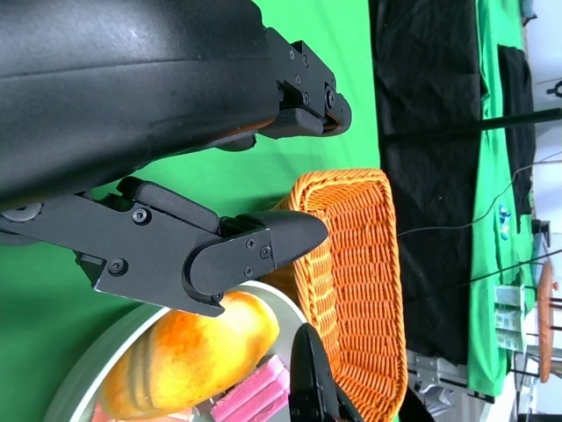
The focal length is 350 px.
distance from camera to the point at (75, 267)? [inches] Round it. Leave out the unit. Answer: 9
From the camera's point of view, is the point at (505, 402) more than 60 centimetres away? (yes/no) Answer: Yes.
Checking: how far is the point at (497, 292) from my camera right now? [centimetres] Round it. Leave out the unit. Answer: 89
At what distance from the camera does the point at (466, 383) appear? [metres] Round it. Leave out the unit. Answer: 0.91
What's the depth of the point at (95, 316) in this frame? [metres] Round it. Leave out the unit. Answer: 0.24
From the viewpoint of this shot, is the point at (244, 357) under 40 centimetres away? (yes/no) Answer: Yes.
